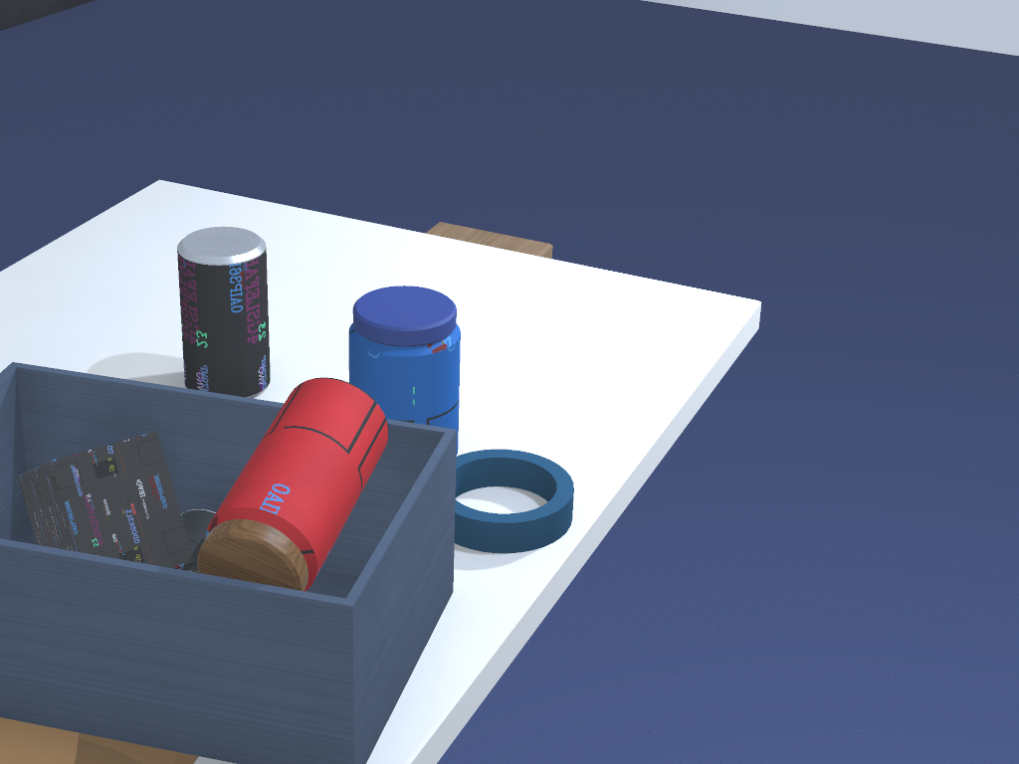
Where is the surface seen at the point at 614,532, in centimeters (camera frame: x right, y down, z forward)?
(16.3, 23.3, 283.9)

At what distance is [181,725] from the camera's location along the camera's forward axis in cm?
102.5

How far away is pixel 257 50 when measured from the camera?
495.8 cm

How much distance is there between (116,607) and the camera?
1.00m

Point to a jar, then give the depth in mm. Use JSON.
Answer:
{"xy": [408, 354], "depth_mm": 1260}

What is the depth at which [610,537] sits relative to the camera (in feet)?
9.27

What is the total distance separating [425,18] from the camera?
5.28 m

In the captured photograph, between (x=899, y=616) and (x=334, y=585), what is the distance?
1.64 m

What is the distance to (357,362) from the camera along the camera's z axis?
1280 millimetres

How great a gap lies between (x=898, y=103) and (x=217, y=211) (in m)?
3.29

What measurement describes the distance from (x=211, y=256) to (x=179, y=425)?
21.3cm

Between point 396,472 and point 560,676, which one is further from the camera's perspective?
point 560,676

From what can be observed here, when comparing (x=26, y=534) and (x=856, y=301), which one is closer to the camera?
(x=26, y=534)

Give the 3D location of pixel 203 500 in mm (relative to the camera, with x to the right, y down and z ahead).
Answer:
(-200, 78, 1196)

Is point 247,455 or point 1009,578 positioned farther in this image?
point 1009,578

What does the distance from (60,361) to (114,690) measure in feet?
1.61

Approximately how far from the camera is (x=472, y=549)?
48.50 inches

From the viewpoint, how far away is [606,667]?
252.9 centimetres
